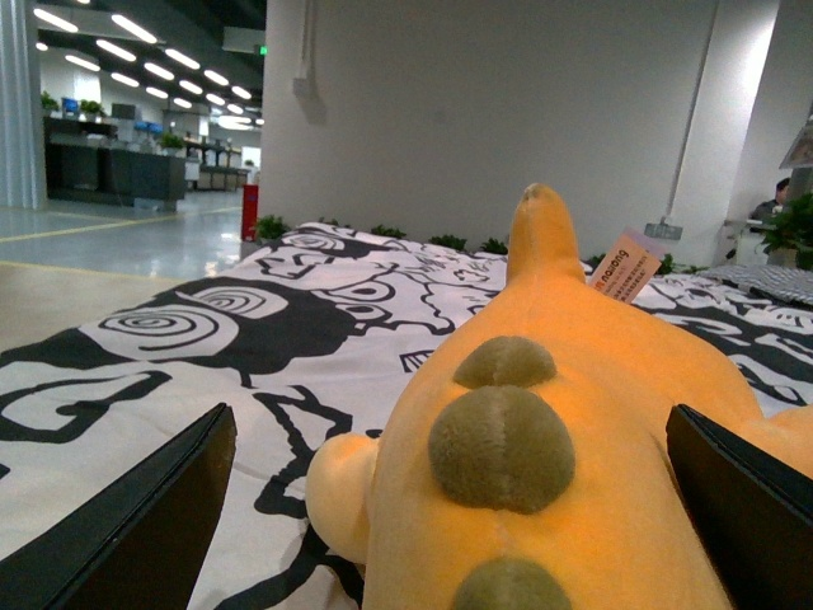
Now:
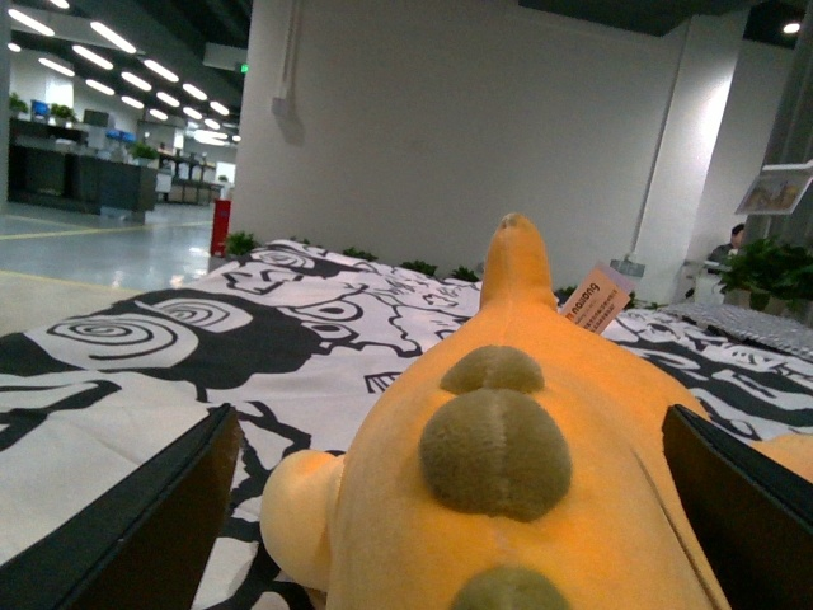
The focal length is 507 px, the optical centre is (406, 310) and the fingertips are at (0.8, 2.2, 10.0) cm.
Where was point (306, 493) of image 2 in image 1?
[345, 477]
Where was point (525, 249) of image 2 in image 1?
[549, 221]
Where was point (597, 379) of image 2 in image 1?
[622, 355]
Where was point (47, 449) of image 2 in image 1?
[113, 437]
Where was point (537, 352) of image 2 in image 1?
[561, 330]
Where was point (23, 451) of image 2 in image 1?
[91, 440]
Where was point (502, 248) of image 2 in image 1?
[525, 221]
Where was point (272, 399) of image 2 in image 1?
[312, 382]
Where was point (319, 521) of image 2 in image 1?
[358, 503]
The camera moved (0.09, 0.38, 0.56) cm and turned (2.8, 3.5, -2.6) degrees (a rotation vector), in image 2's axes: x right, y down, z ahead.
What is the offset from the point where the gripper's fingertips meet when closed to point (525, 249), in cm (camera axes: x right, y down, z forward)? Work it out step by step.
In image 1: (549, 221)
Lens distortion: small
Without the rotation = (549, 221) rotated by (-2.8, -3.5, 2.6) degrees = (518, 253)
Shift in x = 518 - 525 = -7 px, too small to triangulate
Depth by eye: about 21.8 cm
Right of the camera = (x - centre x) * depth / focal length = (525 - 406) * 21.8 / 507 = 5.1 cm
Down from the camera = (y - centre y) * depth / focal length = (249 - 310) * 21.8 / 507 = -2.6 cm
Offset = (right, down, depth) - fingertips = (5.1, -2.6, 21.8) - (0.8, 2.2, 10.0) = (4.3, -4.8, 11.8) cm
Between the fingers? no
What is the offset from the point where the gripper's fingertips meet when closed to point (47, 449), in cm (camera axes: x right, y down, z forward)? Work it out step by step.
In image 1: (113, 437)
Lens distortion: small
Without the rotation = (113, 437) rotated by (-2.8, -3.5, 2.6) degrees = (59, 454)
Shift in x = 59 - 47 = 12 px
Pixels from centre = 59 - 406 = -347 px
Depth = (focal length * move right - pixels from centre * move ahead) / shift = (507 * 0.09 - (-347) * 0.56) / 12 = (45.63 - (-194.32)) / 12 = 239.95 / 12 = 20.0 cm
Right of the camera: about -14.3 cm
Down from the camera: about 5.6 cm
Offset = (right, down, depth) - fingertips = (-14.3, 5.6, 20.0) - (0.8, 2.2, 10.0) = (-15.1, 3.4, 10.0) cm
Between the fingers? no
